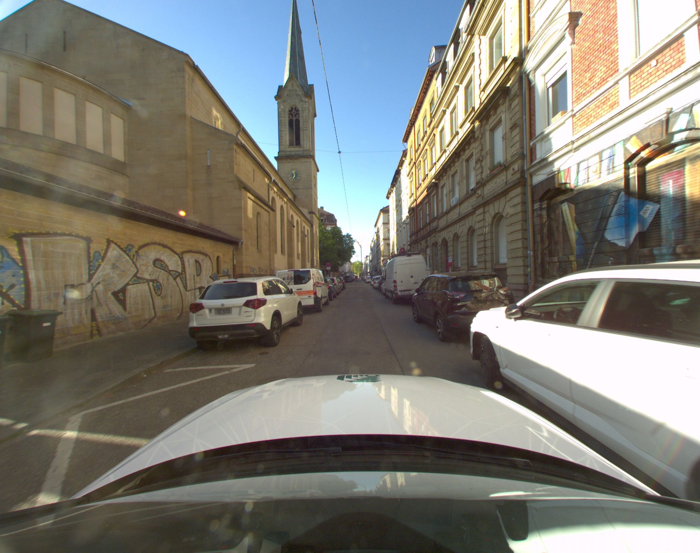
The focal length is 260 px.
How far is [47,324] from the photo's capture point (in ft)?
16.4

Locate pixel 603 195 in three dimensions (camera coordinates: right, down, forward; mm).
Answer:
(5882, -1860, 6183)

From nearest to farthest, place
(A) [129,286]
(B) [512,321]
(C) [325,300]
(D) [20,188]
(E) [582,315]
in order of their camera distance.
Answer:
(E) [582,315], (B) [512,321], (D) [20,188], (A) [129,286], (C) [325,300]

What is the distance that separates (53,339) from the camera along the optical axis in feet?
16.8

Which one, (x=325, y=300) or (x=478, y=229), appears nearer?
(x=478, y=229)

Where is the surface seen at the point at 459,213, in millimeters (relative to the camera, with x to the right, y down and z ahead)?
(5925, -3403, 14814)

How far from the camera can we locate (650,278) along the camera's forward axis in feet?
5.59

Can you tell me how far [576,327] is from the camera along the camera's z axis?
2.15 metres

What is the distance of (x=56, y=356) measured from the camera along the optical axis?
5104 millimetres

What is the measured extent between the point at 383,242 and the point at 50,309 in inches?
2185

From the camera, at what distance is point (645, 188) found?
557cm

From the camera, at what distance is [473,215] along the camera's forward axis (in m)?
13.2

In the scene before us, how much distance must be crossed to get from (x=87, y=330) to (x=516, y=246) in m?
12.7

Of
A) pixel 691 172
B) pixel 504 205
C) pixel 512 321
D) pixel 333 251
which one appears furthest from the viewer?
pixel 333 251

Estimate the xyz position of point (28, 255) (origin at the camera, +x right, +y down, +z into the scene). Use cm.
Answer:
(-644, -39, 516)

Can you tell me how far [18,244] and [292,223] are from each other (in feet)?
66.5

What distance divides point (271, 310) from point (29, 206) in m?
5.12

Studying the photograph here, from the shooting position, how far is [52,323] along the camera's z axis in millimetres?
5083

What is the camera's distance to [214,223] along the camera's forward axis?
1401 cm

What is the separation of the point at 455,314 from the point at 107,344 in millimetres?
7939

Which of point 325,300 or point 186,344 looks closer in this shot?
point 186,344

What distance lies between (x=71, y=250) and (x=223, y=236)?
6176 millimetres

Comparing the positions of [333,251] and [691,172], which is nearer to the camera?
[691,172]
